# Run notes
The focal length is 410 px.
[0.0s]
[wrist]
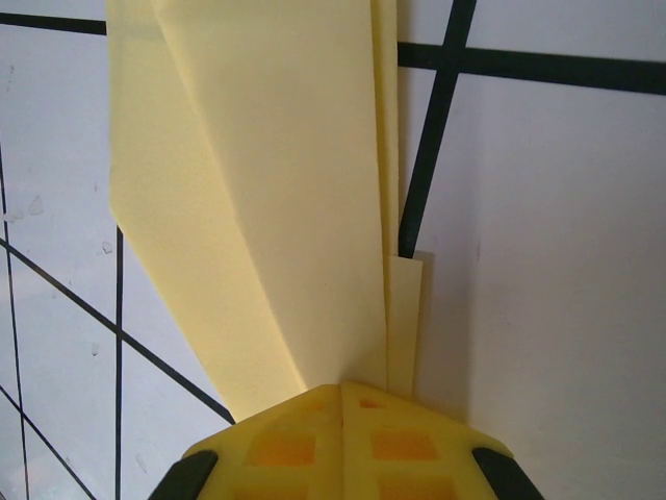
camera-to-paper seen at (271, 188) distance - 0.09 meters
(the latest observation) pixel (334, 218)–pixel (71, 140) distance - 0.12 meters
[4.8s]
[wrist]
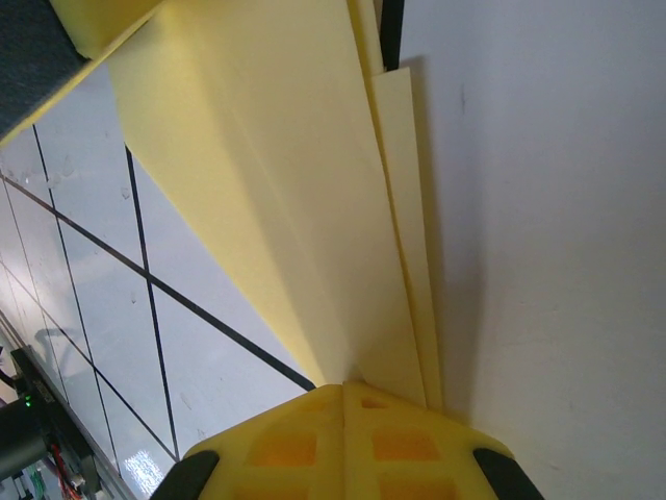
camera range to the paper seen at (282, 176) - 0.09 meters
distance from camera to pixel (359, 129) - 0.07 meters
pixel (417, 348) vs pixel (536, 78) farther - pixel (417, 348)
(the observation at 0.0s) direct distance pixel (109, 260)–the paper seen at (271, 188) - 0.09 meters
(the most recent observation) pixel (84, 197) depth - 0.18 meters
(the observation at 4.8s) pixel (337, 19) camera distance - 0.07 meters
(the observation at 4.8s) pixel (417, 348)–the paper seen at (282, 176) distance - 0.04 meters
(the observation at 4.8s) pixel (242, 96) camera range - 0.09 meters
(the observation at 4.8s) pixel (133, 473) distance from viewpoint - 0.27 meters
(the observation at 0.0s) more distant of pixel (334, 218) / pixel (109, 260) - pixel (109, 260)
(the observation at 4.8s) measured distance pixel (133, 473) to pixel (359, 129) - 0.29 meters
